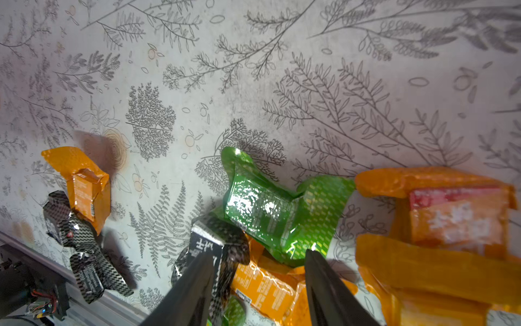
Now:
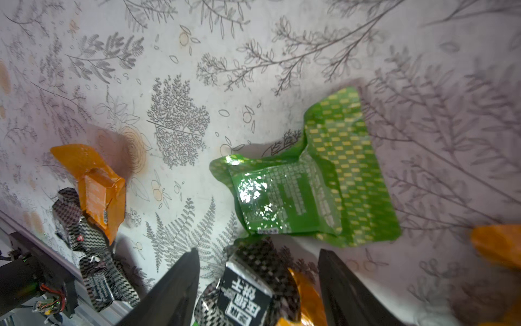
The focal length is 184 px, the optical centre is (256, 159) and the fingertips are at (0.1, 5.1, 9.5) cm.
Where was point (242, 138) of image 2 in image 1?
[201, 129]
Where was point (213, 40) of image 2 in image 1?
[174, 54]
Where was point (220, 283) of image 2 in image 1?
[189, 247]
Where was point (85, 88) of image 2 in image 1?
[71, 99]
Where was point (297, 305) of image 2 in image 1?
[244, 252]
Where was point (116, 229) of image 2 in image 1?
[102, 222]
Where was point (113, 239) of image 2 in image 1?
[100, 231]
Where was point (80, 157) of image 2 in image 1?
[68, 158]
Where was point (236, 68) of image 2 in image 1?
[192, 74]
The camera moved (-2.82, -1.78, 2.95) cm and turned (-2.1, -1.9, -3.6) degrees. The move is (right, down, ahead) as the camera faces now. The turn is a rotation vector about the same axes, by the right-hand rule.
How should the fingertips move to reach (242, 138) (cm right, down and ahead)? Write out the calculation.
In image 1: (201, 129)
Lens distortion: small
Corrected for the turn = (201, 129) rotated by (2.1, 1.9, 3.6) degrees = (209, 119)
Disparity in x = 209 − 242 = -33 px
Pixels from centre = 209 − 256 = -47 px
Depth = (focal length × move right − pixels from centre × move ahead) / disparity = (184 × (-2.82) − (-47) × 2.95) / (-33) = (-518.88 − (-138.65)) / (-33) = -380.23 / (-33) = 11.5 cm
Right of the camera = (x − centre x) × depth / focal length = (242 − 256) × 11.5 / 184 = -0.9 cm
Down from the camera = (y − centre y) × depth / focal length = (138 − 159) × 11.5 / 184 = -1.3 cm
Offset = (right, down, depth) − fingertips = (-0.9, -1.3, 11.5) − (0.1, 5.1, 9.5) = (-1.0, -6.4, 2.0) cm
Between the fingers? no
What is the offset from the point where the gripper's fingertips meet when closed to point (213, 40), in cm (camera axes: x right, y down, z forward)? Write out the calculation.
In image 1: (174, 54)
Lens distortion: small
Corrected for the turn = (174, 54) rotated by (2.1, 1.9, 3.6) degrees = (186, 42)
Disparity in x = 186 − 213 = -27 px
Pixels from centre = 186 − 256 = -70 px
Depth = (focal length × move right − pixels from centre × move ahead) / disparity = (184 × (-2.82) − (-70) × 2.95) / (-27) = (-518.88 − (-206.5)) / (-27) = -312.38 / (-27) = 11.6 cm
Right of the camera ≈ -2.7 cm
Down from the camera ≈ -7.0 cm
Offset = (right, down, depth) − fingertips = (-2.7, -7.0, 11.6) − (0.1, 5.1, 9.5) = (-2.8, -12.1, 2.1) cm
Between the fingers? no
